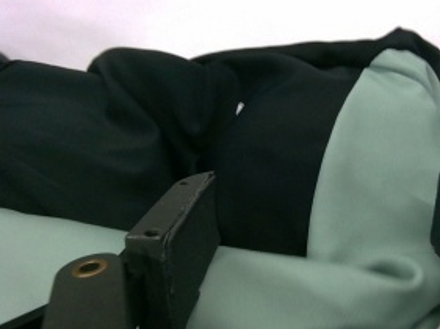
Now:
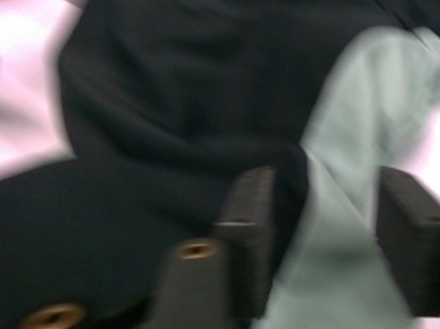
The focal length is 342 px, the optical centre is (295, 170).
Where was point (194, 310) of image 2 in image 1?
on the gripper
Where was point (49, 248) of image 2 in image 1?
out of view
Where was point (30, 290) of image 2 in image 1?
out of view
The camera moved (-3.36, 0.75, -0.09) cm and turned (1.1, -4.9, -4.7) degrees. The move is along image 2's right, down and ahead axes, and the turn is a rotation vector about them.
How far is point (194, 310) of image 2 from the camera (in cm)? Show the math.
In image 1: it moves with the camera, so can't triangulate
Estimated depth ≈ 5.4 cm
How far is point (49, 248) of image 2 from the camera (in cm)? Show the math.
In image 1: out of view, so can't triangulate
Estimated depth ≈ 15.3 cm
